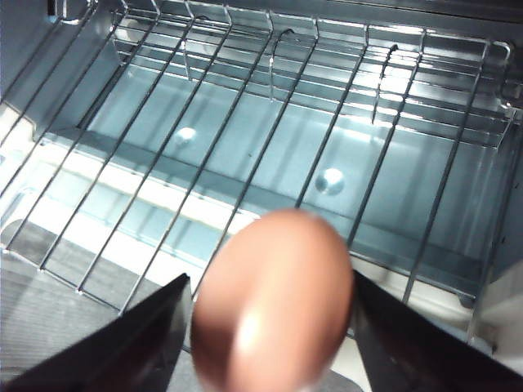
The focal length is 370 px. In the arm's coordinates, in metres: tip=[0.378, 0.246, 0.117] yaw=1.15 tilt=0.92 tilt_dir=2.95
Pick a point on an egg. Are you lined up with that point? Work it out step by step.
Egg: pixel (271, 314)
Where the gripper would land if lowered straight down: (270, 283)
Offset right in the picture ≈ 0.008 m
Offset up in the picture ≈ -0.016 m
Picture right, in the arm's axes = (cos(yaw), sin(yaw)) = (cos(1.15), sin(1.15)) = (0.408, 0.913)
Picture up, in the arm's axes = (-sin(yaw), cos(yaw)) = (-0.913, 0.408)
Move = offset right * picture right + offset up * picture up = 0.008 * (0.408, 0.913) + (-0.016) * (-0.913, 0.408) = (0.018, 0.001) m
New position = tip + move = (0.378, 0.246) + (0.018, 0.001) = (0.396, 0.247) m
Distance to move = sqrt(0.018^2 + 0.001^2) = 0.018 m
Lined up (within 0.02 m)? 0.018 < 0.02, so yes
